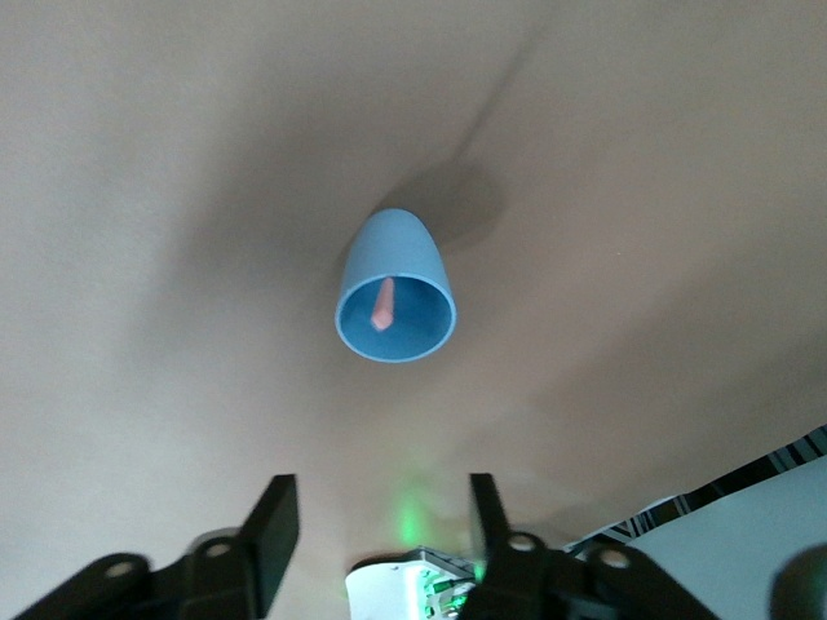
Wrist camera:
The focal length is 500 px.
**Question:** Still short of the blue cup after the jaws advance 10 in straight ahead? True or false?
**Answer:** False.

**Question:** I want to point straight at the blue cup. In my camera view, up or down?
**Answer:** up

